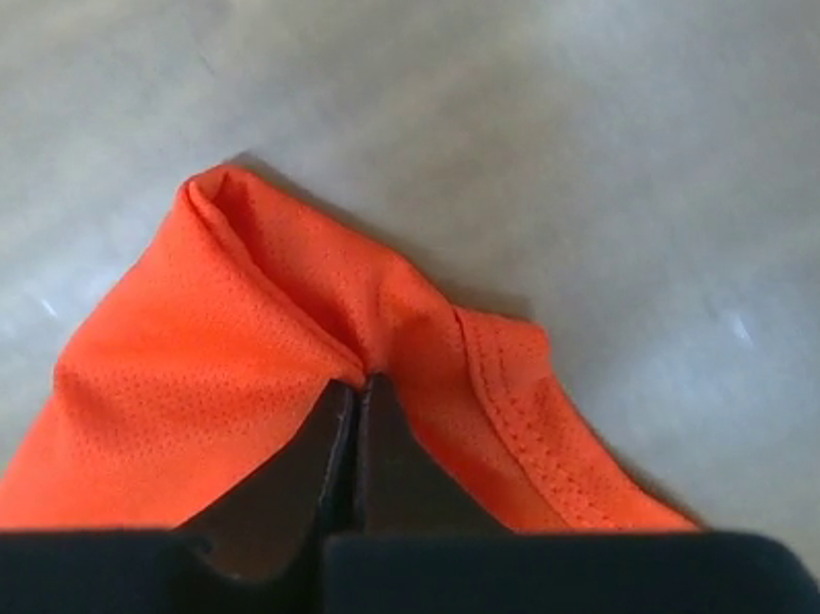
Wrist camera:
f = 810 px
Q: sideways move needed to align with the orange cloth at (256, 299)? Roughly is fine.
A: Roughly 18 millimeters to the left.
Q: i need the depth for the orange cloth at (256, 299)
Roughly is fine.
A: About 142 millimeters from the camera.
